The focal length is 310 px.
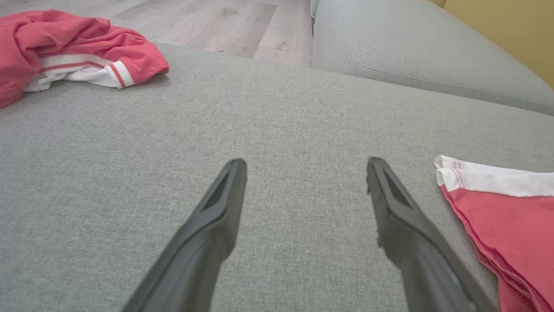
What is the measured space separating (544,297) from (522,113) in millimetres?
382

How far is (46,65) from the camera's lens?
0.313 m

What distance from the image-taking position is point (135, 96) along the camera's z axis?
1.049 ft

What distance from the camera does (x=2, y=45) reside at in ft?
0.921

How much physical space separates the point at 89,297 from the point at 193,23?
1701 mm

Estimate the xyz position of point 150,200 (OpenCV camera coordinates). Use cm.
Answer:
(-8.6, 3.1, 22.1)

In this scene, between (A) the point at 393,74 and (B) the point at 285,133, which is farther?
(A) the point at 393,74

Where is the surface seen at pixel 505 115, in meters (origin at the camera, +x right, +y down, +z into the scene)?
(0.327, -0.057, 0.405)

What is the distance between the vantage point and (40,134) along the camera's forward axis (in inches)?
10.31

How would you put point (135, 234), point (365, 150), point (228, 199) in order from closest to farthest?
point (228, 199) → point (135, 234) → point (365, 150)

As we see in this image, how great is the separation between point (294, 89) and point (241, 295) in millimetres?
254

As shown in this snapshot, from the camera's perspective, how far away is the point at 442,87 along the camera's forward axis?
23.79 inches

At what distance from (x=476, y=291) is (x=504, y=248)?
0.186 meters

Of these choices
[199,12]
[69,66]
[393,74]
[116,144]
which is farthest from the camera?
[199,12]

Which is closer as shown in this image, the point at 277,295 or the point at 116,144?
the point at 277,295

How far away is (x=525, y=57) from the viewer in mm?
836

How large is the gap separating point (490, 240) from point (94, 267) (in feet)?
0.842

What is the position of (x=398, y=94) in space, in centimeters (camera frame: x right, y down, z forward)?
(16.9, -8.5, 41.1)

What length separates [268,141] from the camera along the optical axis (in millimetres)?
282

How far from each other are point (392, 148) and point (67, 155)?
27.8cm

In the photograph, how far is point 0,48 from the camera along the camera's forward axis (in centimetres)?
27.9

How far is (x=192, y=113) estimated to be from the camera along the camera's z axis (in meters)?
0.303

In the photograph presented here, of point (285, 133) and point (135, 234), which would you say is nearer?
point (135, 234)
